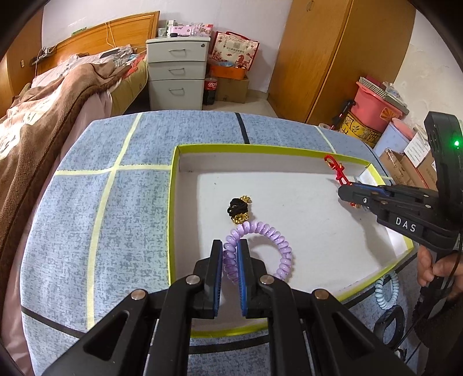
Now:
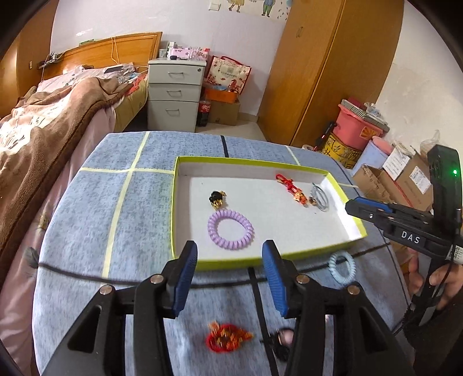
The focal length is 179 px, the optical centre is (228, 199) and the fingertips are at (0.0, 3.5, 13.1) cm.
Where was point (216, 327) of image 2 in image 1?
out of view
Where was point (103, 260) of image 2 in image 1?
[85, 310]
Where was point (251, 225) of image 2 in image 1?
[288, 245]
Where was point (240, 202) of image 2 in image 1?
[270, 209]
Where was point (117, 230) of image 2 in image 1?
[97, 267]
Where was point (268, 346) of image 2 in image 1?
out of view
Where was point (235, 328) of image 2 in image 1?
out of view
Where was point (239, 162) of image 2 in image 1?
[263, 149]
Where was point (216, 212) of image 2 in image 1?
[238, 228]
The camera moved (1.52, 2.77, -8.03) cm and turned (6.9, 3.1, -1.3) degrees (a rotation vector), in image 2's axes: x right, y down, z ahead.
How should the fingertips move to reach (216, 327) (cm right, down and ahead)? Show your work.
Same point in image 1: out of view, so can't triangulate
Estimated depth ≈ 13.3 cm
Right of the camera ≈ -1.1 cm
Down from the camera ≈ 11.8 cm
Offset = (right, down, depth) - fingertips = (-1.1, 11.8, 13.3) - (0.0, 3.5, 13.1) = (-1.1, 8.3, 0.2) cm
Between the fingers? no
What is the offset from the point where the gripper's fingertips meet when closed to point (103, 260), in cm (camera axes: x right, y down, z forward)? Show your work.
Same point in image 1: (85, 310)
Lens distortion: too large to triangulate
Estimated depth ≈ 14.6 cm
Right of the camera ≈ -13.2 cm
Down from the camera ≈ 6.5 cm
Offset = (right, down, depth) - fingertips = (-13.2, 6.5, 14.6) - (0.0, 3.5, 13.1) = (-13.2, 3.0, 1.5) cm
Between the fingers? no
